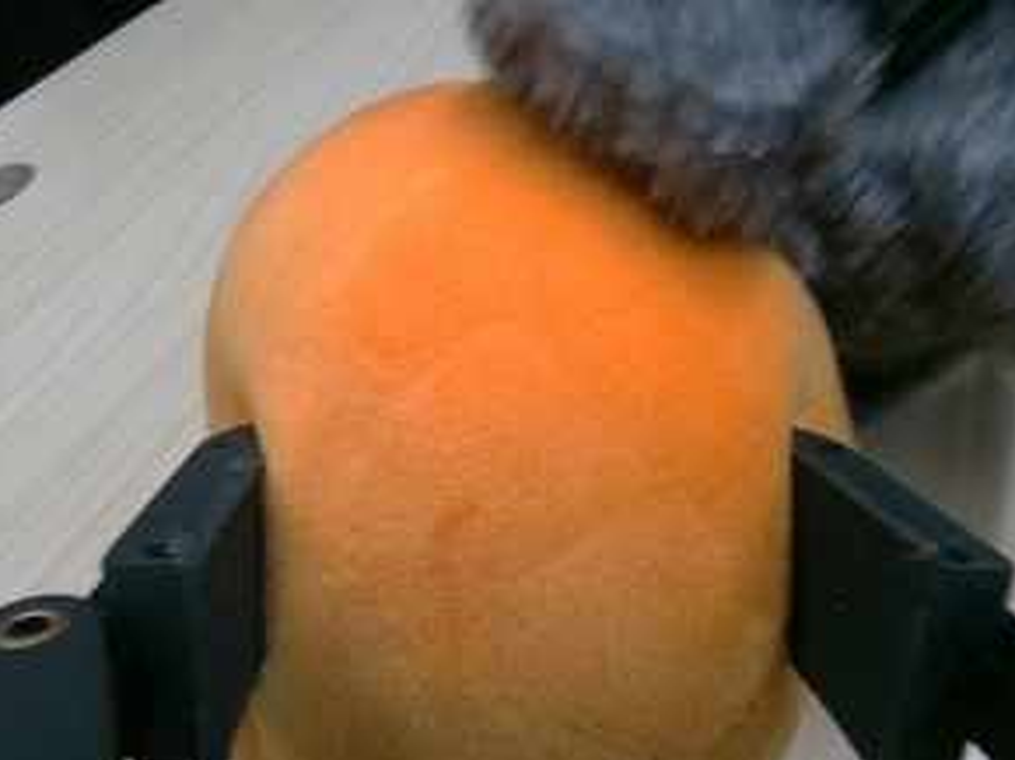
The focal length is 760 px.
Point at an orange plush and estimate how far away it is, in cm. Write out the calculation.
Position in the image: (523, 372)
Edge pixels: (267, 462), (785, 462)
Size in pixels = 785 - 267 = 518 px
True size ≈ 5.9 cm
Distance = focal length * true size / size in pixels = 760 * 5.9 / 518 = 8.7 cm
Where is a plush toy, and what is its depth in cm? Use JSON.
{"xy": [936, 141], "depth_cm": 10.6}
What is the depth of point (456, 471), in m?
0.080
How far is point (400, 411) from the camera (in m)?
0.081
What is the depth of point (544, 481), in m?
0.080
